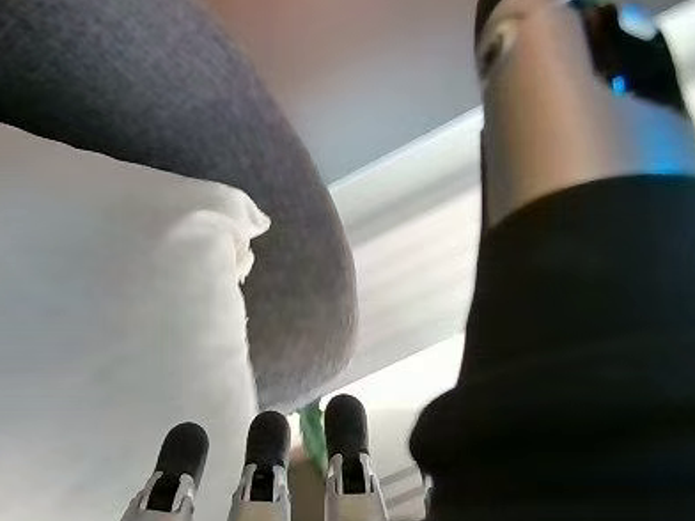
Input: Let me know the depth of the surface at x=165, y=144. Use meters. Number only.
Output: 0.823
Input: dist the surface at x=45, y=475 to the surface at x=50, y=482 in meters? Number only.
Output: 0.005
Input: Find how much deeper the surface at x=293, y=388 is than the surface at x=11, y=451 in this image. Use meters. Number only.
Output: 0.278
Input: quick q: the surface at x=50, y=482 under 0.1 m from the cam? (Y/N)
Output: N.
Input: Judge whether the surface at x=45, y=475 lies more than 0.2 m away from the camera. (Y/N)
Output: Y.
